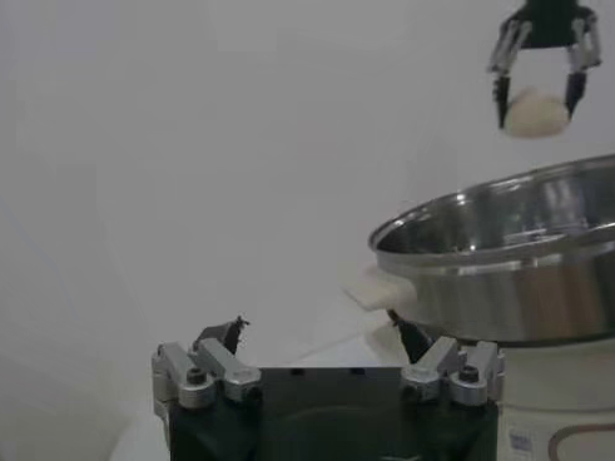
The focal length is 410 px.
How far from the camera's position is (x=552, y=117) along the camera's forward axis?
451 mm

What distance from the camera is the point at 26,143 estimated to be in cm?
59.3

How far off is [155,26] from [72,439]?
67.4 cm

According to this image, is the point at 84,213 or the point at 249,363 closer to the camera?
the point at 84,213

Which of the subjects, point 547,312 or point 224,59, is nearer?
point 547,312

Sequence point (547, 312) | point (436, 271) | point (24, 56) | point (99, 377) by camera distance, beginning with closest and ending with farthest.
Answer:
1. point (547, 312)
2. point (436, 271)
3. point (24, 56)
4. point (99, 377)

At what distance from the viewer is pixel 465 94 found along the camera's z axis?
69.8 cm

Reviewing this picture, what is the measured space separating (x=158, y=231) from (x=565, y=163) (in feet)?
1.840

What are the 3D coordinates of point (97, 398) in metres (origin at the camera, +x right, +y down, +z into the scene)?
(-0.349, 0.279, 0.669)

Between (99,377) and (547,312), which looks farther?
(99,377)

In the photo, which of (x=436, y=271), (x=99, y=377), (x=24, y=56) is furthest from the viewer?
(x=99, y=377)

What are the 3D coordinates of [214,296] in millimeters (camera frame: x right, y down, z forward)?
(-153, 108, 676)

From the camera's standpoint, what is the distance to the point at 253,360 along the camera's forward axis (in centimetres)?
70.7

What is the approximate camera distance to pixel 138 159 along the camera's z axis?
0.624 m

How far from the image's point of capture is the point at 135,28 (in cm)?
59.7

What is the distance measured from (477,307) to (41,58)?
652mm

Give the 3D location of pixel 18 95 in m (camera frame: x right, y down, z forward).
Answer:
(-0.419, -0.194, 0.582)

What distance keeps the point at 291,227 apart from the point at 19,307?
1.454 ft

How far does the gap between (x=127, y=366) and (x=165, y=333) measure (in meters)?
0.084

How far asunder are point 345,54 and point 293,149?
0.561 ft

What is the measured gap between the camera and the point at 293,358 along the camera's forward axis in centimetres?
71.3

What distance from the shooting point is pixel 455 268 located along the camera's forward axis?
0.297m

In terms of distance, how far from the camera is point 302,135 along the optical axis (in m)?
0.662
